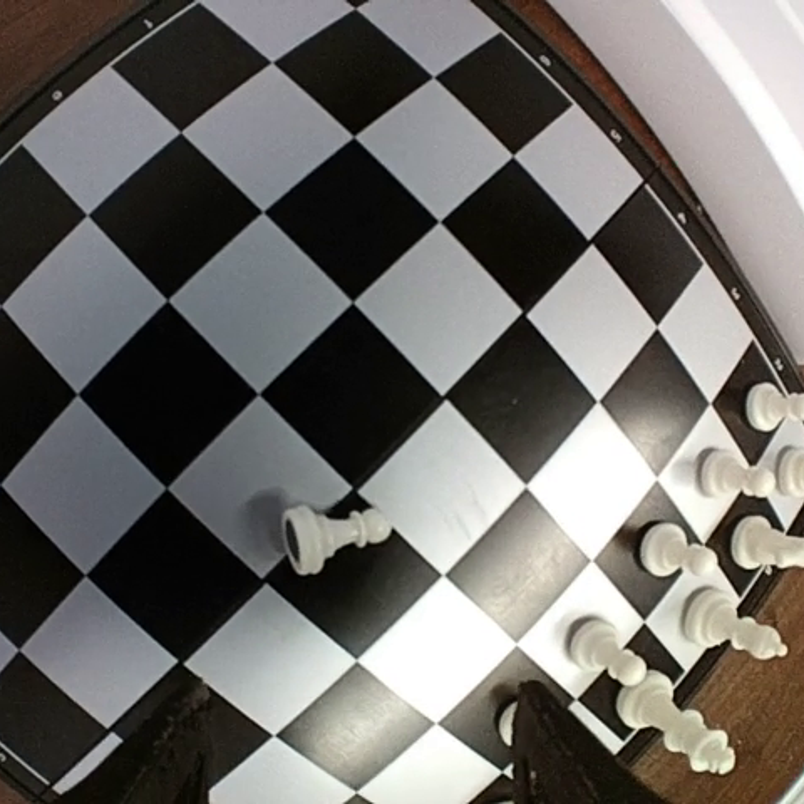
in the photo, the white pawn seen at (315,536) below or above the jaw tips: above
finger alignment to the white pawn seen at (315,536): left: 0.011 metres / up: 0.011 metres
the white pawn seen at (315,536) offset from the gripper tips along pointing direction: 0.040 metres
